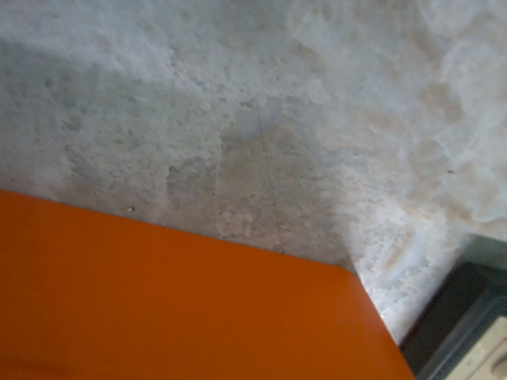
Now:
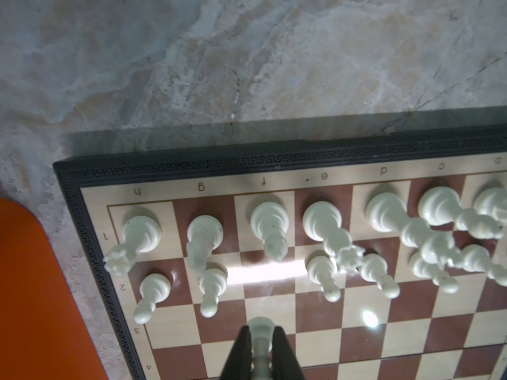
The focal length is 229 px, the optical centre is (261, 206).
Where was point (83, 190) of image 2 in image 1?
[500, 319]
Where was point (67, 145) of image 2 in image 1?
[465, 246]
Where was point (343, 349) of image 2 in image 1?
out of view
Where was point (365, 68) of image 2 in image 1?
out of view
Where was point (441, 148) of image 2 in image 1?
out of view
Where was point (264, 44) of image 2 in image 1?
out of view
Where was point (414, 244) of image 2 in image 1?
out of view
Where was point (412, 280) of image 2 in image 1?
out of view
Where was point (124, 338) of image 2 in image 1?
out of view
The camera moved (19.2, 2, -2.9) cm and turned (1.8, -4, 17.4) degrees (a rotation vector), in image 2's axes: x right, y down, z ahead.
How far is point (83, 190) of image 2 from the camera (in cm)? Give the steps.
Same point in image 1: (500, 319)
Lens distortion: small, but non-square pixels can throw off triangulation
Estimated depth: about 10.9 cm
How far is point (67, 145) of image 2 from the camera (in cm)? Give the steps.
Same point in image 1: (465, 246)
Lens distortion: small
Corrected for the turn = (465, 246) rotated by (-1.8, 4, -17.4) degrees = (500, 186)
Parallax in x = 500 - 67 = 433 px
Pixels from centre = 500 - 261 = 239 px
Depth = (focal length * move right - pixels from centre * move ahead) / parallax = (229 * 19.2 - 239 * (-2.9)) / 433 = (4396.8 - (-693.1)) / 433 = 5089.9 / 433 = 11.8 cm
